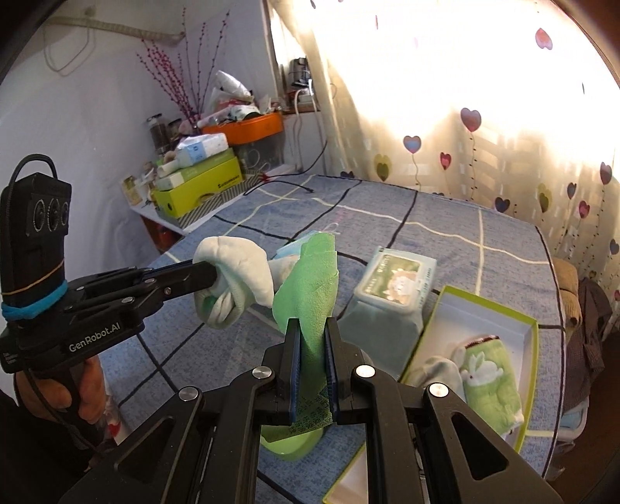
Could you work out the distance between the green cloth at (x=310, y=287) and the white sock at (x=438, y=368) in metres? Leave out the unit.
0.154
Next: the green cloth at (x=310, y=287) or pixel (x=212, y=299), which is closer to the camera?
green cloth at (x=310, y=287)
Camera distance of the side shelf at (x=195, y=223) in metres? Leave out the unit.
0.591
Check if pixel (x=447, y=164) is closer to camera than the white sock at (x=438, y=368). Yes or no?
No
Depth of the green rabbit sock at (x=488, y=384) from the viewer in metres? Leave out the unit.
0.165
